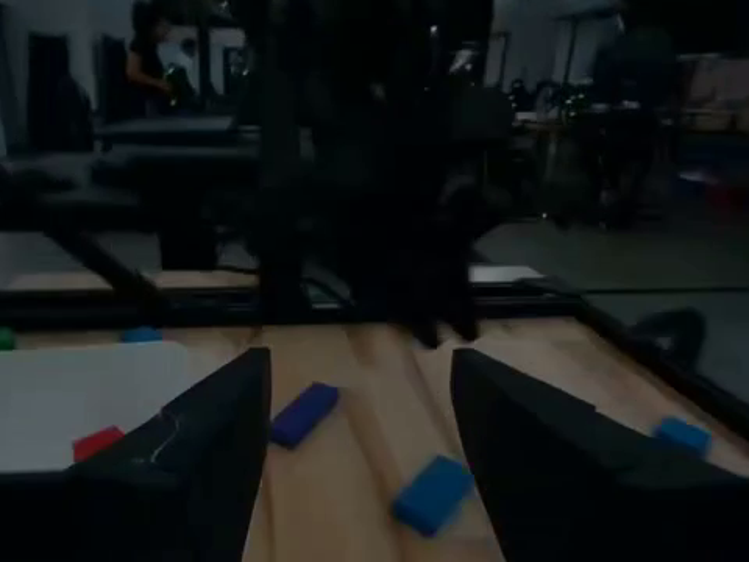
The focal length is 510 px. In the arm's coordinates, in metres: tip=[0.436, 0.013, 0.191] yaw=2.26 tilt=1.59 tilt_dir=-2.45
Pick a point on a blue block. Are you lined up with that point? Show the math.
Blue block: pixel (433, 492)
Going straight down, the gripper lands: below the image
Offset right in the image ≈ 0.067 m
Offset up in the image ≈ 0.169 m
Image right, in the arm's axes = (cos(yaw), sin(yaw)) = (cos(2.26), sin(2.26)) = (-0.636, 0.772)
Image up, in the arm's axes = (-sin(yaw), cos(yaw)) = (-0.772, -0.636)
Move = offset right × image right + offset up × image up = 0.067 × (-0.636, 0.772) + 0.169 × (-0.772, -0.636) = (-0.173, -0.056) m
New position = tip + move = (0.436, 0.013) + (-0.173, -0.056) = (0.263, -0.043) m
Length of the move = √((-0.173)² + (-0.056)²) = 0.182 m
Lined up (within 0.02 m)? 0.182 ≥ 0.02, so no
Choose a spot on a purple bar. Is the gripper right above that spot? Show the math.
Purple bar: pixel (305, 414)
Going straight down, the gripper lands: below the image
Offset right in the image ≈ -0.019 m
Offset up in the image ≈ 0.252 m
Image right, in the arm's axes = (cos(yaw), sin(yaw)) = (cos(2.26), sin(2.26)) = (-0.636, 0.772)
Image up, in the arm's axes = (-sin(yaw), cos(yaw)) = (-0.772, -0.636)
Move = offset right × image right + offset up × image up = -0.019 × (-0.636, 0.772) + 0.252 × (-0.772, -0.636) = (-0.182, -0.175) m
New position = tip + move = (0.436, 0.013) + (-0.182, -0.175) = (0.254, -0.162) m
Length of the move = √((-0.182)² + (-0.175)²) = 0.252 m
Lined up (within 0.02 m)? 0.252 ≥ 0.02, so no
